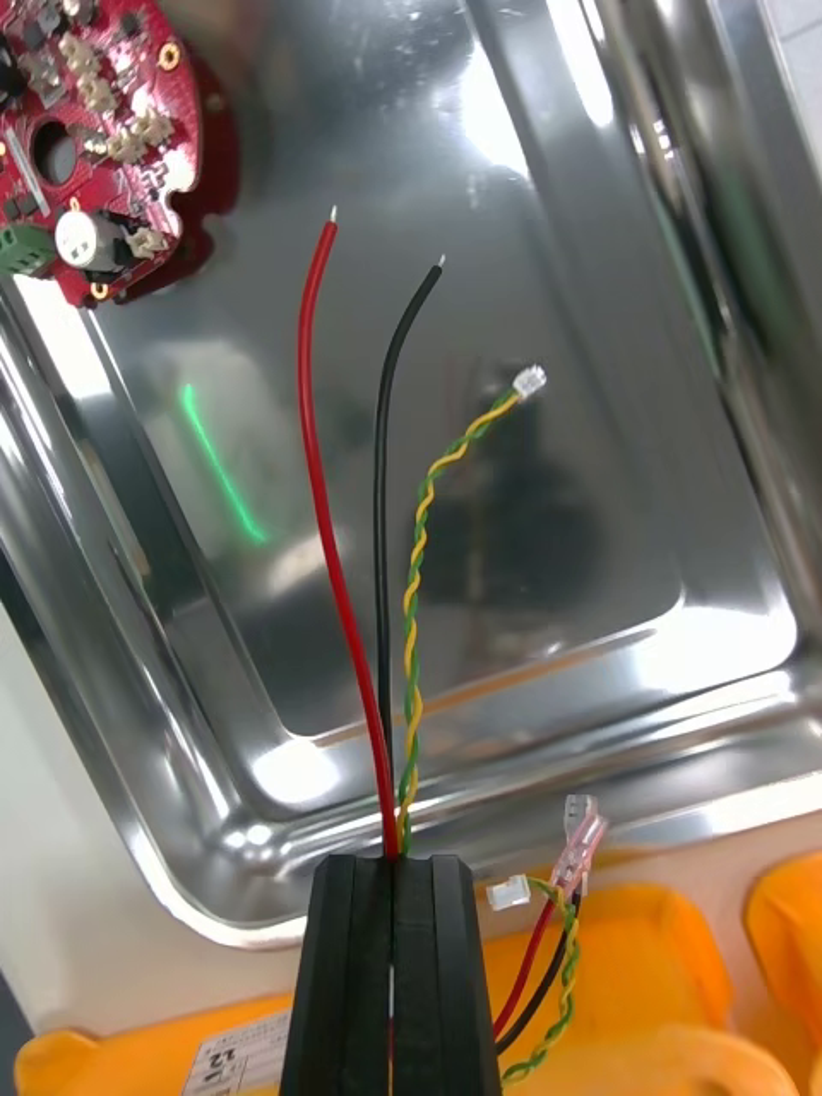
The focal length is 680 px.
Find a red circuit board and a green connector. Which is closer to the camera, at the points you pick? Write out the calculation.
Red circuit board: pixel (146, 65), depth ≈ 18.9 cm
Green connector: pixel (33, 257), depth ≈ 21.0 cm
Comparison: 18.9 < 21.0
Closer to the camera: red circuit board
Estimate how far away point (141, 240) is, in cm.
20.1
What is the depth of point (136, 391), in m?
0.23
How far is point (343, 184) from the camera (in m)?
0.20
